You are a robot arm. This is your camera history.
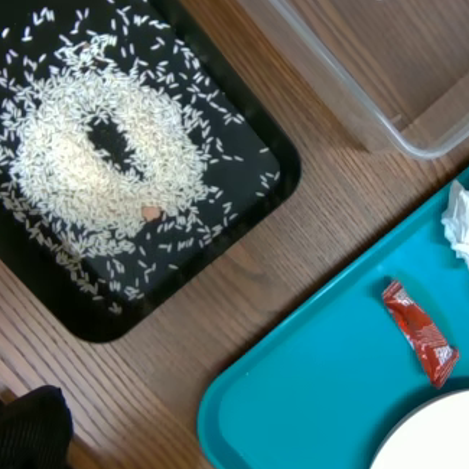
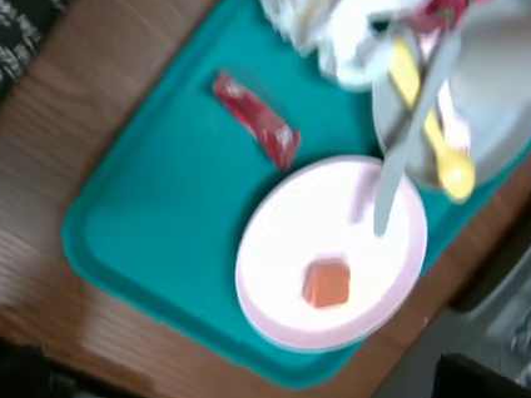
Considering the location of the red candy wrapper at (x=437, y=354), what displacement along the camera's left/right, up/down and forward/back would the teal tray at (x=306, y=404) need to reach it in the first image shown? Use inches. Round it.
4 to the right, 2 up, 0 back
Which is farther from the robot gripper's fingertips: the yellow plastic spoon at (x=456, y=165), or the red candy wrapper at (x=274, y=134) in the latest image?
yellow plastic spoon
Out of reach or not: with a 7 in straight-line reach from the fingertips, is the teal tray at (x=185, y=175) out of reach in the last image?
Yes
